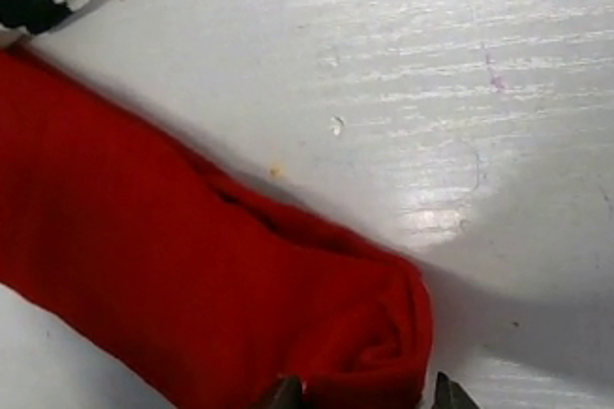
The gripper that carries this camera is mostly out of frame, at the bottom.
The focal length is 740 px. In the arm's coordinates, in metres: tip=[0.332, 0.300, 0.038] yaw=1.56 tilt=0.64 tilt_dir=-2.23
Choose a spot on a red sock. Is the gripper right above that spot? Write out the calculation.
Red sock: pixel (216, 287)
Where the gripper would land: (380, 386)
Gap right in the picture ≈ -0.055 m
Gap up in the picture ≈ 0.002 m
Picture right, in the arm's axes = (cos(yaw), sin(yaw)) = (cos(1.56), sin(1.56)) = (0.011, 1.000)
Picture up, in the arm's axes = (-sin(yaw), cos(yaw)) = (-1.000, 0.011)
Move = gap right * picture right + gap up * picture up = -0.055 * (0.011, 1.000) + 0.002 * (-1.000, 0.011) = (-0.003, -0.055) m
Target = tip + move = (0.332, 0.300) + (-0.003, -0.055) = (0.329, 0.245) m
Distance to move = sqrt((-0.003)^2 + (-0.055)^2) = 0.055 m
Lined up (within 0.02 m)? 0.055 >= 0.02, so no
